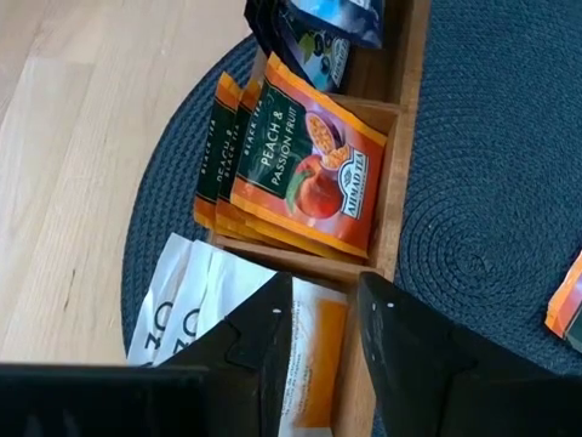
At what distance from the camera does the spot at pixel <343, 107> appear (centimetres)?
roughly 18.6 centimetres
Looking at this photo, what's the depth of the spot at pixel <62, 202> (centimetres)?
roughly 21.9 centimetres
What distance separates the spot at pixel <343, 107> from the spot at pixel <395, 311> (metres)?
roughly 0.128 metres
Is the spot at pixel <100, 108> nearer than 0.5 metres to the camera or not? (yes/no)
yes
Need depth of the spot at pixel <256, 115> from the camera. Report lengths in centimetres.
roughly 15.0 centimetres
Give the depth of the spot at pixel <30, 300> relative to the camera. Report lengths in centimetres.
roughly 20.3 centimetres
